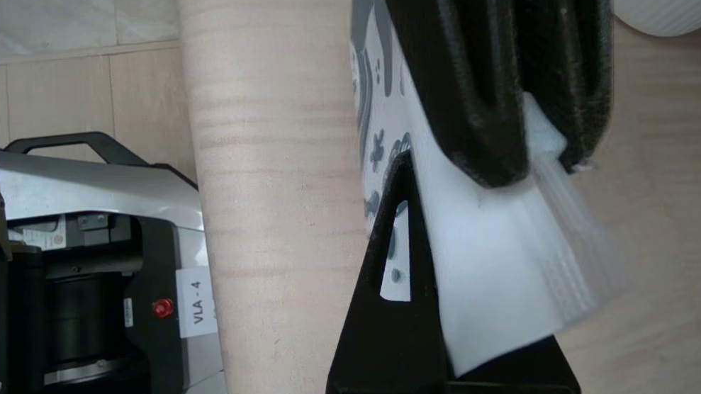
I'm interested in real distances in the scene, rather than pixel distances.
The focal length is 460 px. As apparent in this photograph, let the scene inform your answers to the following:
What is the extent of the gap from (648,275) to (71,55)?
1288mm

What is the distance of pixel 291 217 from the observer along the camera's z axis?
24.8cm

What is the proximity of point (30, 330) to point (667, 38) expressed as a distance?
0.602 m

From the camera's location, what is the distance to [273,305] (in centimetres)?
24.0

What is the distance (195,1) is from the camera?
0.280 meters

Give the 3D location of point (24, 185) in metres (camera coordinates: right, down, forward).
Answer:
(-0.535, -0.020, 0.797)

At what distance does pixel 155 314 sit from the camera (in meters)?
0.748

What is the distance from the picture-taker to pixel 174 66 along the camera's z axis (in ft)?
3.726

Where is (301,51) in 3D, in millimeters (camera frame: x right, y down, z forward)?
(-28, -85, 267)

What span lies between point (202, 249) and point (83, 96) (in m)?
0.609

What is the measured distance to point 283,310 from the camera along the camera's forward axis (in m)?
0.238

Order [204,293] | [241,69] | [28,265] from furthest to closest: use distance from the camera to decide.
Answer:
[204,293] > [28,265] > [241,69]

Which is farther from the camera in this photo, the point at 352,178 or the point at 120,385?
the point at 120,385

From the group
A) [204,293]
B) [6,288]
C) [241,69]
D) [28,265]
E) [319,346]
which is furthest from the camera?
[204,293]

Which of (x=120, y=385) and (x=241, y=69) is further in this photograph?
(x=120, y=385)

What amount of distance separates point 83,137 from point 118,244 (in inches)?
7.91

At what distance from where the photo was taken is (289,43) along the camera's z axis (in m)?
0.268

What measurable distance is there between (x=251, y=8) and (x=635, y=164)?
24.9 cm

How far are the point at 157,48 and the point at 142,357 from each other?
0.734 metres

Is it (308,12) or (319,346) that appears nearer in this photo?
(319,346)

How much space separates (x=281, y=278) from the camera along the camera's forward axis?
242 millimetres

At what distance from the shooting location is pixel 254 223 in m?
0.250

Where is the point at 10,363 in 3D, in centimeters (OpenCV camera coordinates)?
(-29.1, 14.3, 42.3)
